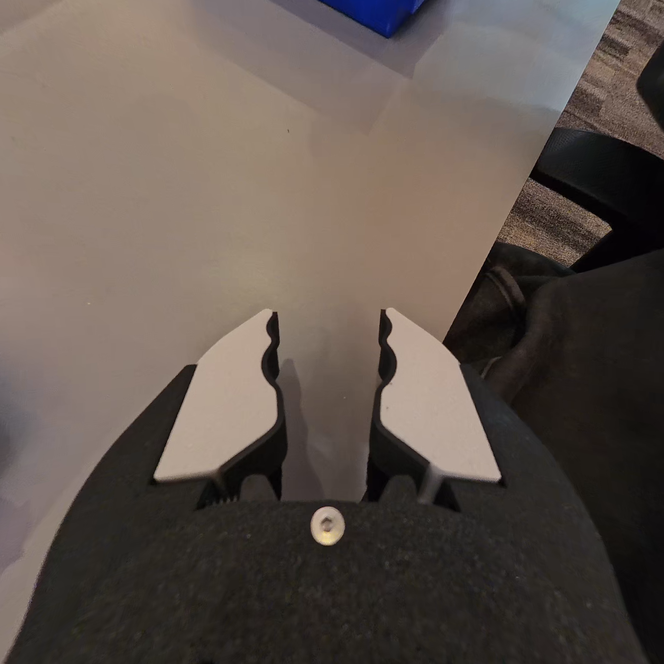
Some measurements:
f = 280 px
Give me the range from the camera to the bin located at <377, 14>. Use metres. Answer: 0.255
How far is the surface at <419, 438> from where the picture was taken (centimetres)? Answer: 6.8
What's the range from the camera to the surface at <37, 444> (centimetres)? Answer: 14.9
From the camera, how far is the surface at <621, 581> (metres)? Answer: 0.151
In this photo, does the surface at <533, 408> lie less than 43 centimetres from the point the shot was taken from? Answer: yep
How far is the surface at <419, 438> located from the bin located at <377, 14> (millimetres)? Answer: 368
